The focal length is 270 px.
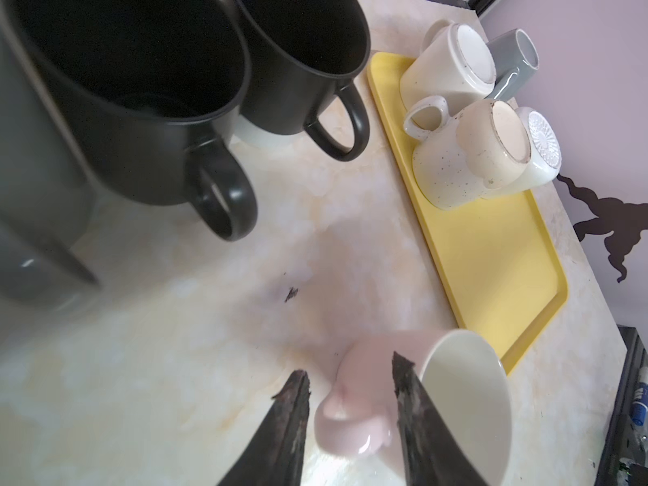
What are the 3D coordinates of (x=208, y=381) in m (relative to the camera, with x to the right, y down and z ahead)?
(-0.072, 0.081, 0.185)

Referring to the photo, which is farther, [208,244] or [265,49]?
[208,244]

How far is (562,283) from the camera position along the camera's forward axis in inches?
15.85

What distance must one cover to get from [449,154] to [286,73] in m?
0.19

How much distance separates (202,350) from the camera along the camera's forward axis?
0.612ft

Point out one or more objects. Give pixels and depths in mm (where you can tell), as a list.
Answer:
- grey mug (7, 168)
- yellow tray (495, 252): 351 mm

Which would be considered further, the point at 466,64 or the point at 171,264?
the point at 466,64

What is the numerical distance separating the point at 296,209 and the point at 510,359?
11.79 inches

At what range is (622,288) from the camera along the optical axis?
518 millimetres

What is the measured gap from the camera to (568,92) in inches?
18.86

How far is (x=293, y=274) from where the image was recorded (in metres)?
0.22

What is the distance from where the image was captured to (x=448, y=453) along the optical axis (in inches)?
2.39

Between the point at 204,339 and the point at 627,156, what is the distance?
0.72 metres

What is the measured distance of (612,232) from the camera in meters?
0.50

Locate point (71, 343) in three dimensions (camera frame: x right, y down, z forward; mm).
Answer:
(-134, 49, 162)

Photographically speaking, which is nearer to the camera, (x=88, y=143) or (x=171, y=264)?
(x=88, y=143)

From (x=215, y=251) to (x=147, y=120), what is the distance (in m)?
0.10

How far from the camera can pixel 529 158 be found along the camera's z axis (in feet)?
0.83
